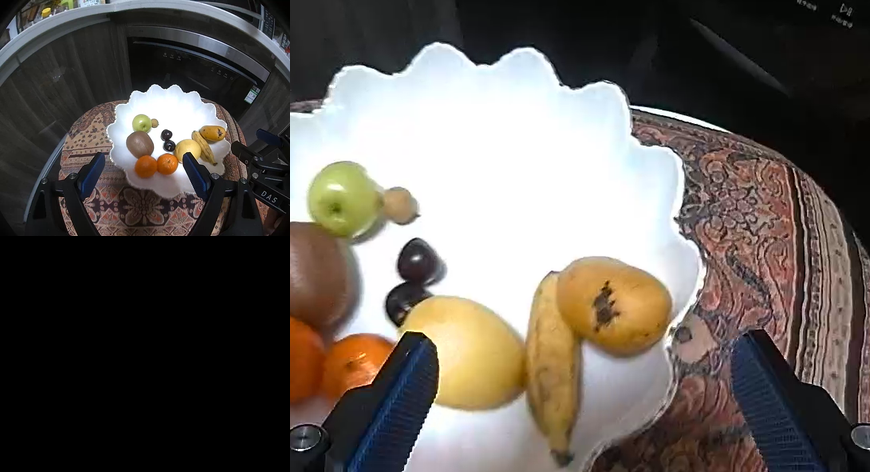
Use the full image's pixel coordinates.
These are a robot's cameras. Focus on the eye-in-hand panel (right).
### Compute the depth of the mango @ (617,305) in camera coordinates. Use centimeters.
19.5 cm

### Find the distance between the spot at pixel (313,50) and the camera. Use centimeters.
45.2 cm

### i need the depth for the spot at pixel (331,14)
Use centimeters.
44.4 cm

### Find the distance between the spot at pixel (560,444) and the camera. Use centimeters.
19.9 cm

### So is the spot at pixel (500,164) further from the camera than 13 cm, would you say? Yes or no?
Yes

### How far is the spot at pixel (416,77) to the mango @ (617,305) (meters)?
0.207 m

